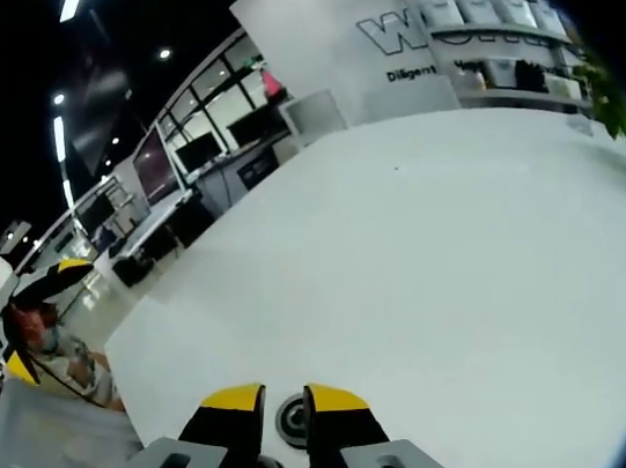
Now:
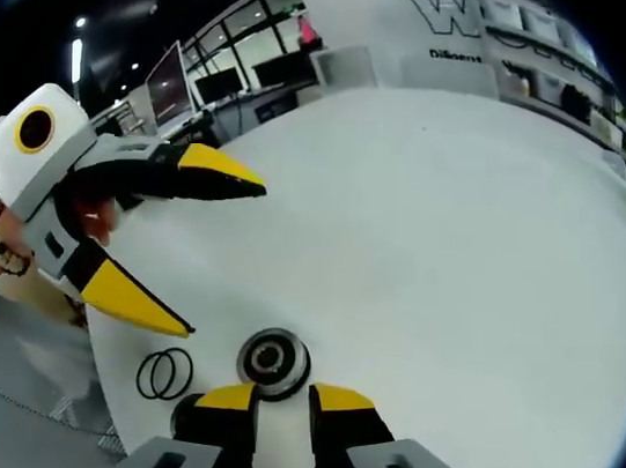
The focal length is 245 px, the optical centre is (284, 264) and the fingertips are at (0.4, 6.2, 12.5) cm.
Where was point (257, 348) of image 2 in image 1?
[290, 410]
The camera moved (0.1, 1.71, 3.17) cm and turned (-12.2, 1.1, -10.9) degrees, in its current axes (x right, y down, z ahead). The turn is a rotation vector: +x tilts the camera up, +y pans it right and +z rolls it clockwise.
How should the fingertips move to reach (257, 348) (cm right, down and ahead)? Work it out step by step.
Match in image 1: (290, 410)
Lens distortion: too large to triangulate
Depth ≈ 13.6 cm
Right of the camera ≈ -1.5 cm
Down from the camera ≈ 4.9 cm
From the fingertips = (right, down, depth) − fingertips = (-1.5, 4.9, 13.6) − (0.4, 6.2, 12.5) = (-1.9, -1.3, 1.1) cm
Between the fingers? maybe
